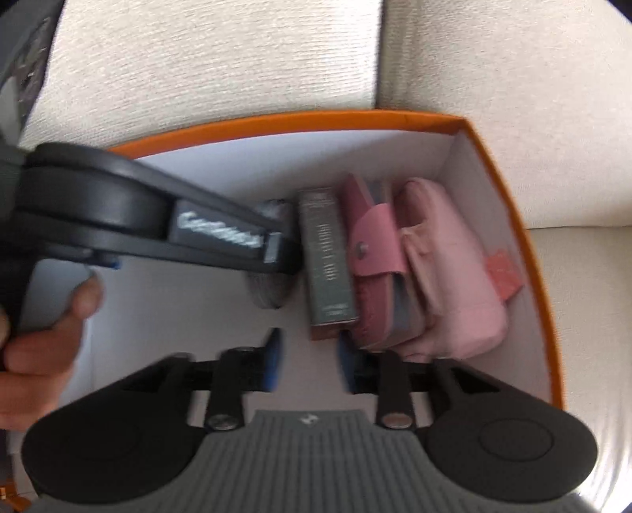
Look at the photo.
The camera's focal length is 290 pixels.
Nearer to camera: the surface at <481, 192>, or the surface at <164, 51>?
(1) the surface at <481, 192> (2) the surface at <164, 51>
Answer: (2) the surface at <164, 51>
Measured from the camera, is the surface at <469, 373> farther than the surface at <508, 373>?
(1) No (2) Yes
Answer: (1) No
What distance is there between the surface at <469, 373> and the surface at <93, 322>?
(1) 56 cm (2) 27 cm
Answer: (2) 27 cm
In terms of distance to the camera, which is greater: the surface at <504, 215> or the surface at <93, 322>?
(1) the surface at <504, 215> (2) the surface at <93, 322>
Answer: (2) the surface at <93, 322>
